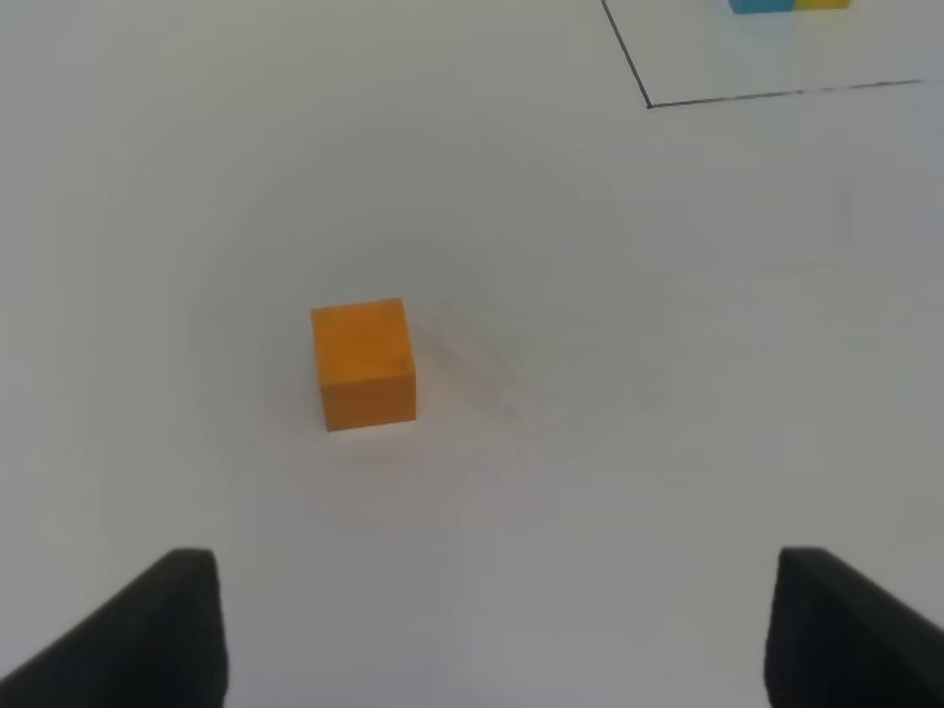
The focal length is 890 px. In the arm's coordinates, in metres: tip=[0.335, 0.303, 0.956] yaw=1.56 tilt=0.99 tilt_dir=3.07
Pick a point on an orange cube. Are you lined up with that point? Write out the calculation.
Orange cube: pixel (362, 339)
Spot straight below the gripper: below the picture
Offset right in the picture: about -0.034 m
Offset up in the picture: about 0.166 m
Picture right, in the arm's axes = (cos(yaw), sin(yaw)) = (cos(1.56), sin(1.56)) = (0.011, 1.000)
Picture up, in the arm's axes = (-sin(yaw), cos(yaw)) = (-1.000, 0.011)
Move = offset right * picture right + offset up * picture up = -0.034 * (0.011, 1.000) + 0.166 * (-1.000, 0.011) = (-0.166, -0.032) m
New position = tip + move = (0.335, 0.303) + (-0.166, -0.032) = (0.169, 0.271) m
Distance to move = sqrt((-0.166)^2 + (-0.032)^2) = 0.169 m
Lined up (within 0.02 m)? 0.169 >= 0.02, so no
